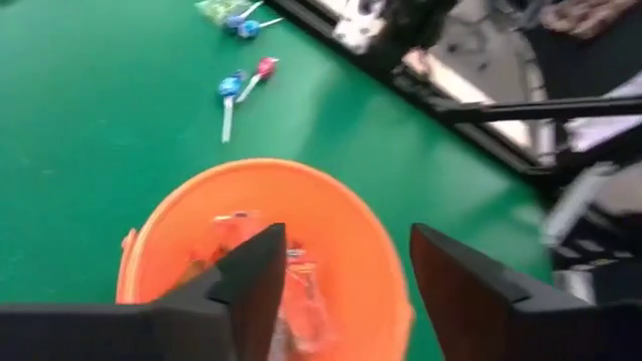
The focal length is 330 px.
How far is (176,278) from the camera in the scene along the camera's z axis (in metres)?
0.190

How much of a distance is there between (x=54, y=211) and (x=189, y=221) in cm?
13.1

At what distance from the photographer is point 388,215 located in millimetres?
383

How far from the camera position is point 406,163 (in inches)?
17.40

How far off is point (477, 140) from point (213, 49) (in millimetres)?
428

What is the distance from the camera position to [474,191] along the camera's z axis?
48.7 cm

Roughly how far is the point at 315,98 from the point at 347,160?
94 millimetres

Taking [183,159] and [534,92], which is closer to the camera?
[183,159]

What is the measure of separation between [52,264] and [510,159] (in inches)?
24.39

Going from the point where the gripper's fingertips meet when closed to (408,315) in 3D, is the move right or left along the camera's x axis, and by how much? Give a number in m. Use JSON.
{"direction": "right", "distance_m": 0.040}

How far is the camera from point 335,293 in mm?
231

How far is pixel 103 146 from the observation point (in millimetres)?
269

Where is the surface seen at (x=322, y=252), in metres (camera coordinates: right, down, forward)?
(0.000, 0.050, 0.238)

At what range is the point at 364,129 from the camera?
1.424ft

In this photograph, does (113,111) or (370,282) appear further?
(113,111)

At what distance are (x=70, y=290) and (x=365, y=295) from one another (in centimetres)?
19.8

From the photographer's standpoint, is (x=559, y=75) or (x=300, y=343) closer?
(x=300, y=343)

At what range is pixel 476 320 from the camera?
69 millimetres

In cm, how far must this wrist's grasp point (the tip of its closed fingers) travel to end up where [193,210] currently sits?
10.6

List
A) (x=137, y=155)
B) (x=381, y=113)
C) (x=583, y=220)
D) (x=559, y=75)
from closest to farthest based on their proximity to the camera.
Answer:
(x=137, y=155) < (x=381, y=113) < (x=583, y=220) < (x=559, y=75)

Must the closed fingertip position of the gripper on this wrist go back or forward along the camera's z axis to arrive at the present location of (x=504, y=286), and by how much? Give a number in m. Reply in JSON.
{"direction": "back", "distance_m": 0.045}

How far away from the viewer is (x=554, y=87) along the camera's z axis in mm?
3002

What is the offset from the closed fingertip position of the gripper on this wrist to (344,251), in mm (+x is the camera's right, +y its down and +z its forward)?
(5, 28, 119)

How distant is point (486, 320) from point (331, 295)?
17.5 centimetres

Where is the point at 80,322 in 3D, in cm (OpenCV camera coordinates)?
(-2.6, 1.5, 3.5)

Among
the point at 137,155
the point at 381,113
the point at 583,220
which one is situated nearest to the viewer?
the point at 137,155

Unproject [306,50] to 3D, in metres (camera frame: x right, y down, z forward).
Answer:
(-0.023, -0.187, 0.456)
